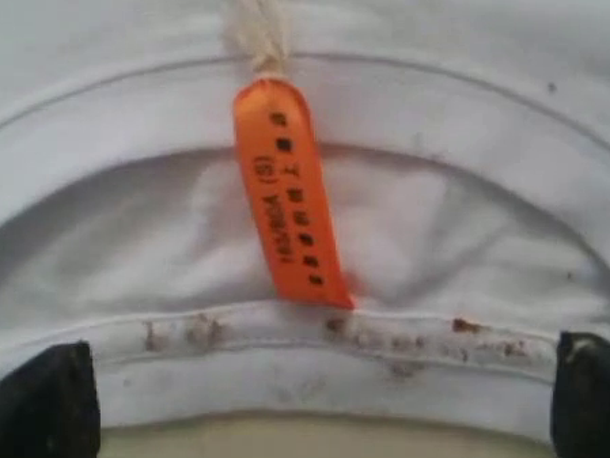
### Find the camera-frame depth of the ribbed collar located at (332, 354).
14.1cm

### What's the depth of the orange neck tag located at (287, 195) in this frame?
11.9cm

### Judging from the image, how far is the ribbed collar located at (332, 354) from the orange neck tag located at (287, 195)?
4.0cm

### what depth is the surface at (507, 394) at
14.2cm

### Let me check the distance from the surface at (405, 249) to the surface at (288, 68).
4.3cm

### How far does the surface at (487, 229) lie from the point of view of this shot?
13.4cm

